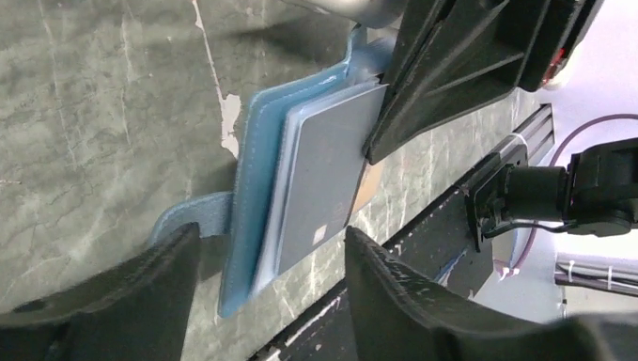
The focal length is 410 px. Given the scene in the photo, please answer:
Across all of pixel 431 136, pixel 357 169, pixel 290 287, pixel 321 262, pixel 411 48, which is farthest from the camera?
pixel 431 136

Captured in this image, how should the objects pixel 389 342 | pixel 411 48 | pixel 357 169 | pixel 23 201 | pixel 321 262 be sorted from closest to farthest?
pixel 389 342, pixel 23 201, pixel 411 48, pixel 357 169, pixel 321 262

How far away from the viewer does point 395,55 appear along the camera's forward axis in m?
0.174

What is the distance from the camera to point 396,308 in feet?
0.256

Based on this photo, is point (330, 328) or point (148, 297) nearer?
point (148, 297)

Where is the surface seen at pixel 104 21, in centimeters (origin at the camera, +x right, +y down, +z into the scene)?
(-8.5, -6.3, 15.4)

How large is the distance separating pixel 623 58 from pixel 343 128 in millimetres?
658

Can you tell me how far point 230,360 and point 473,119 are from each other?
0.357 metres

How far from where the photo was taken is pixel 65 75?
144 millimetres

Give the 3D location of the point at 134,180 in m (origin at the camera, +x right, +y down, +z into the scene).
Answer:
(-0.077, 0.000, 0.165)

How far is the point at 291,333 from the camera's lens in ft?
0.783

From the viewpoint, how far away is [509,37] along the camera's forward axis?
17.9cm

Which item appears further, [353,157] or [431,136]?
[431,136]

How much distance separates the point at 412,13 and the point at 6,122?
6.18 inches

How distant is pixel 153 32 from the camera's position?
17.0 cm

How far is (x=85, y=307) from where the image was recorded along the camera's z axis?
0.070m

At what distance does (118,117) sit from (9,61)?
4.1 cm

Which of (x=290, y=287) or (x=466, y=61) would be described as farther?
(x=290, y=287)

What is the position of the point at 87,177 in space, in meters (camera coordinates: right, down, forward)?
(-0.090, -0.001, 0.150)

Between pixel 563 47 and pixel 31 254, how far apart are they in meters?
0.231

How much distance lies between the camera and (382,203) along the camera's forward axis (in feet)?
1.026

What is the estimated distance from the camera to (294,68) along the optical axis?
9.34 inches

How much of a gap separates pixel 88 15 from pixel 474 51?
159 millimetres
